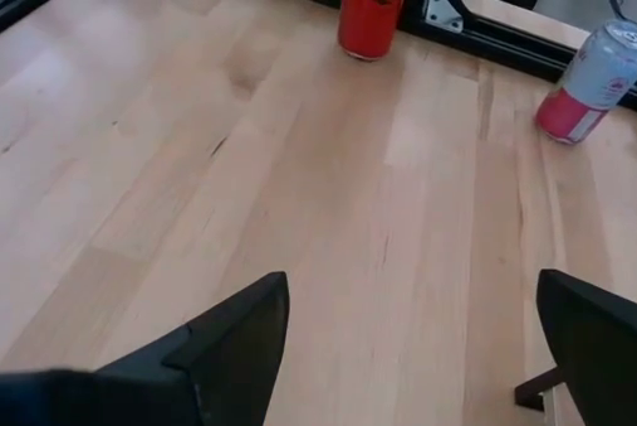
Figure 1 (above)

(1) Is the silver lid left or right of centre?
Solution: Right
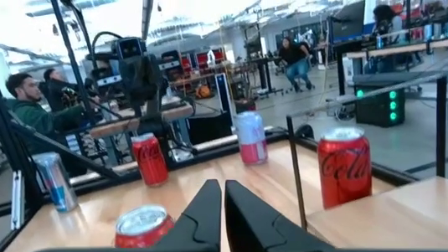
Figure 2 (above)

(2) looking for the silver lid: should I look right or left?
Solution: Left
